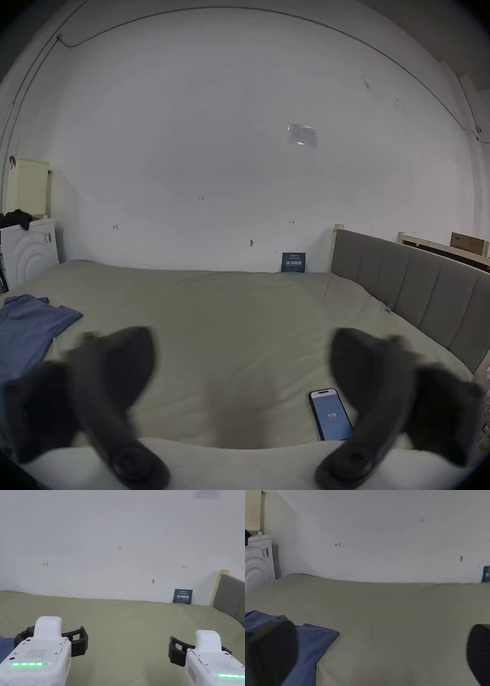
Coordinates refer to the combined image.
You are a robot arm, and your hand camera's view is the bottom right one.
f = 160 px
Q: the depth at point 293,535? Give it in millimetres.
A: 1256
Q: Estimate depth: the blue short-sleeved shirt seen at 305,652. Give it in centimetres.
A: 49
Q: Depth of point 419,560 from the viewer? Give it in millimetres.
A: 1127
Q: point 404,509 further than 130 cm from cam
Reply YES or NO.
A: NO
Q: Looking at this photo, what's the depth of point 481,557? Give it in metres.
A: 1.03
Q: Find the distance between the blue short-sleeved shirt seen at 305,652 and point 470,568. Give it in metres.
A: 1.24
